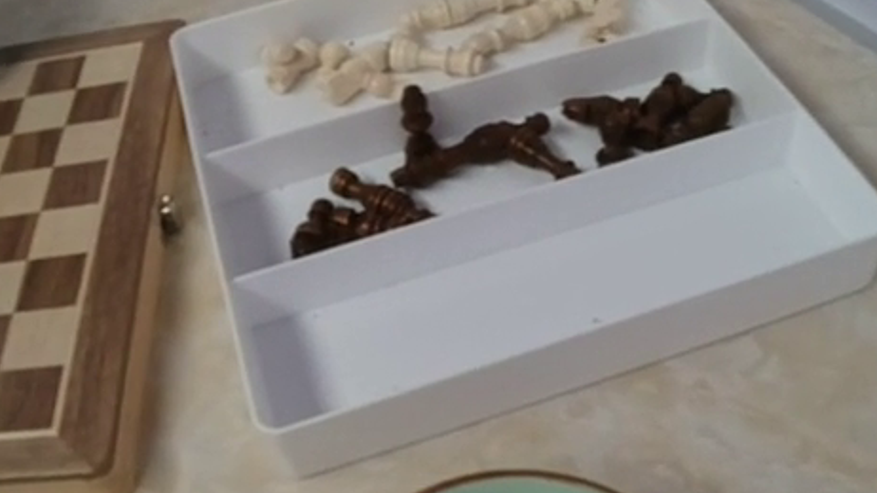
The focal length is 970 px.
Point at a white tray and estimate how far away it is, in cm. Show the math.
Pixel: (541, 289)
Opposite edges: (221, 259), (778, 81)
Size in the image = √((778 - 221)² + (259 - 81)²) = 585 px
Physical size ≈ 26.9 cm
Distance = focal length × physical size / size in the image = 970 × 26.9 / 585 = 44.6 cm
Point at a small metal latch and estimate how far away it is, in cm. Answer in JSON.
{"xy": [169, 215], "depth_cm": 44.6}
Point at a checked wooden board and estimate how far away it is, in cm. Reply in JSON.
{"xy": [0, 243], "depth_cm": 42.6}
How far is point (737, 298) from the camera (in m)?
0.366
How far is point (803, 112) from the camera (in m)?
0.415
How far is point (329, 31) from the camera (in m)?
0.538
